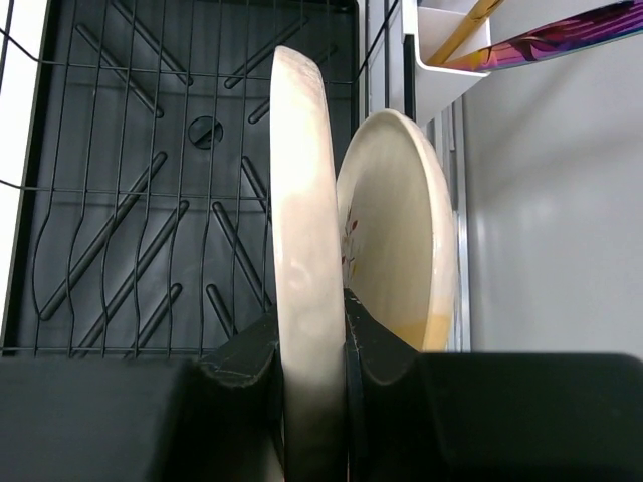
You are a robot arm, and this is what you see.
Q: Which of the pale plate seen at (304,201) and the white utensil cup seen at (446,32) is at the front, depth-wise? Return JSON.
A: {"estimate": "pale plate"}
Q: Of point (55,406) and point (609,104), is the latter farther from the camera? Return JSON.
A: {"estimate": true}
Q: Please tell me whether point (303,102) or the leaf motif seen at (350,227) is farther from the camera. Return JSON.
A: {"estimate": "leaf motif seen at (350,227)"}
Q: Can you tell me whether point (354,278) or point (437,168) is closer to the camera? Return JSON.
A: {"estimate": "point (437,168)"}
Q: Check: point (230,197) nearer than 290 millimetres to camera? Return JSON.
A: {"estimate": false}
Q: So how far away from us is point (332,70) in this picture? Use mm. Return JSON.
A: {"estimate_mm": 402}
